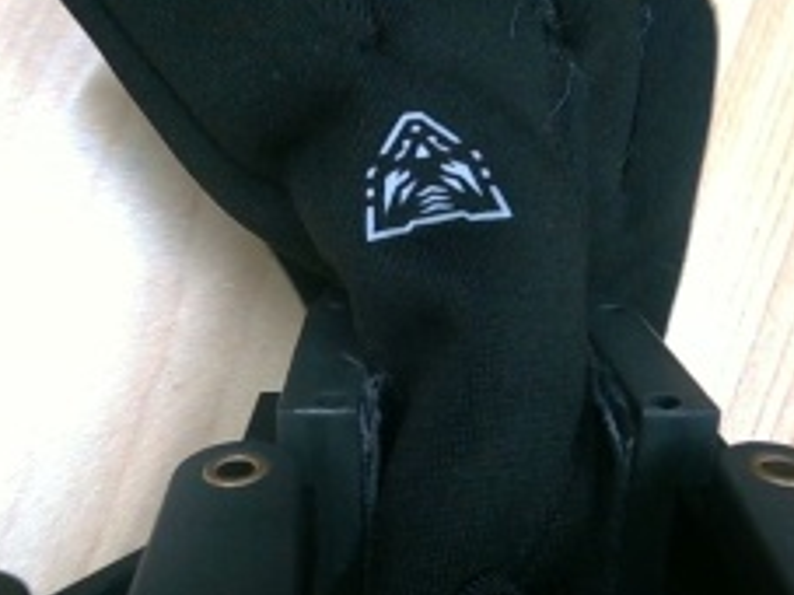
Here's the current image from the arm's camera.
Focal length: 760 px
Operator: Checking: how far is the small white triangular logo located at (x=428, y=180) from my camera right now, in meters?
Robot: 0.088
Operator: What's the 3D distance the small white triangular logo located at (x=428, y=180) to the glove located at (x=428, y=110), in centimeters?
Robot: 0.9
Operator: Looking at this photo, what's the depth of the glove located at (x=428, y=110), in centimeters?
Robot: 9.0
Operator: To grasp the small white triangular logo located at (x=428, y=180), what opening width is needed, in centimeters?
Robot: 1.4
